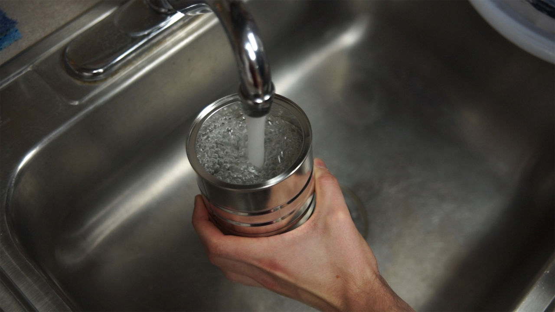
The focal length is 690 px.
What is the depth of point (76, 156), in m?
0.714
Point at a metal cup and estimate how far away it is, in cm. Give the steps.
Pixel: (264, 195)
Endpoints: (220, 99), (281, 232)
Size in pixels = √((281 - 220)² + (232 - 99)²) = 146 px
Actual size ≈ 11.8 cm
Depth = focal length × actual size / size in pixels = 690 × 11.8 / 146 = 55.8 cm
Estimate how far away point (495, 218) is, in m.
0.787
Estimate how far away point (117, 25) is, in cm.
70.6
